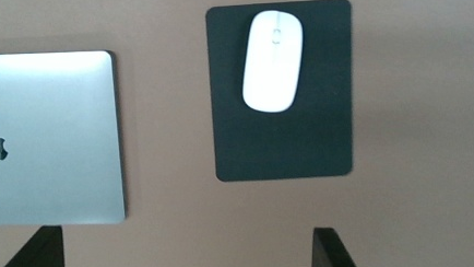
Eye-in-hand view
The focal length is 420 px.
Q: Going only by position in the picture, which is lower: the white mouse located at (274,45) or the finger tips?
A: The finger tips.
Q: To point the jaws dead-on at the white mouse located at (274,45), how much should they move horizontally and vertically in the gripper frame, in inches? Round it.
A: 3 inches right / 3 inches up.
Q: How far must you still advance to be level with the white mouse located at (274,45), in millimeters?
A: 301 millimeters.
